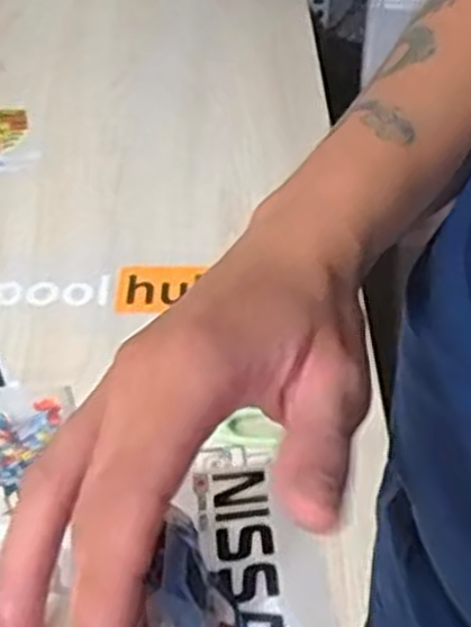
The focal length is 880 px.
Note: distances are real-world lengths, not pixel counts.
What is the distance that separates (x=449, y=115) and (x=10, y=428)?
0.427 meters

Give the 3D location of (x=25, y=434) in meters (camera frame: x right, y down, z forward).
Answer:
(-0.145, 0.081, 0.665)

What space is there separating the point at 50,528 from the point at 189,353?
0.064 m

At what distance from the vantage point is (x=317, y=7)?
1058mm

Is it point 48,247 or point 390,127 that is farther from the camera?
point 48,247

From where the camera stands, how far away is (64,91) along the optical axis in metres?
0.921

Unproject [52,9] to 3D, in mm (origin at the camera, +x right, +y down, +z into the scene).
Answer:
(-216, -358, 1023)

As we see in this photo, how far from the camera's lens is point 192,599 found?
0.897 feet

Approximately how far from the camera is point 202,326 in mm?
258

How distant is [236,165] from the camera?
87.4cm

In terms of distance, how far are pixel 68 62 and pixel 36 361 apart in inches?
15.72

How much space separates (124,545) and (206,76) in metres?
0.788

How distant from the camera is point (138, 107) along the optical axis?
2.955 feet

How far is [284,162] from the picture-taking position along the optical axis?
34.88 inches

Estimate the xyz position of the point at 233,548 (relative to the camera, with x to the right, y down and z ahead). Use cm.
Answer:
(0.0, 7.0, 28.6)

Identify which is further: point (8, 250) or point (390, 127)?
point (8, 250)

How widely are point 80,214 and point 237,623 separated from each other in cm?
58.5

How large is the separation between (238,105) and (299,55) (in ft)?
0.393

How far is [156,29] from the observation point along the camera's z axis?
1001mm

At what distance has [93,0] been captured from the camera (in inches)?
40.82
